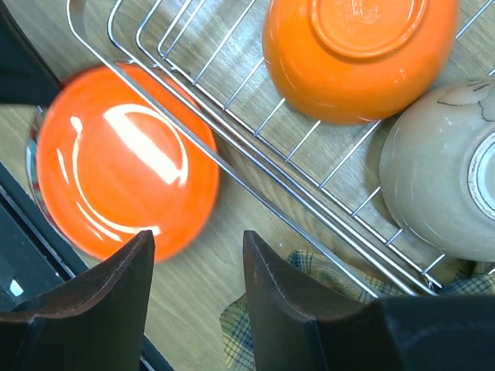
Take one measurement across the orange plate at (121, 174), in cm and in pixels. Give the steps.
Physical span ≈ 14.6 cm
Opposite edges: (46, 116), (189, 242)
Apparent span = sqrt((189 - 46)^2 + (242 - 116)^2) = 191 px
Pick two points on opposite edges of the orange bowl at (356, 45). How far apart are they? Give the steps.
Physical span ≈ 10.5 cm
Opposite edges: (264, 50), (450, 50)
Apparent span = 450 - 264 = 186 px
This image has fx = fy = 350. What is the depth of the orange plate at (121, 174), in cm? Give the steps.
Depth = focal length * physical span / apparent span = 350 * 14.6 / 191 = 26.8 cm
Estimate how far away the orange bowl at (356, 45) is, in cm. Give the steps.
Depth = focal length * physical span / apparent span = 350 * 10.5 / 186 = 19.8 cm
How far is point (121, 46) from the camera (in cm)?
29.9
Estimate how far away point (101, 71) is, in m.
0.255
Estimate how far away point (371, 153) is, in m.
0.259
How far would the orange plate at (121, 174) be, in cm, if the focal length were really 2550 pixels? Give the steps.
Depth = focal length * physical span / apparent span = 2550 * 14.6 / 191 = 194.9 cm
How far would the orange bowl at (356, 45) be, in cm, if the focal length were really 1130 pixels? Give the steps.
Depth = focal length * physical span / apparent span = 1130 * 10.5 / 186 = 63.8 cm
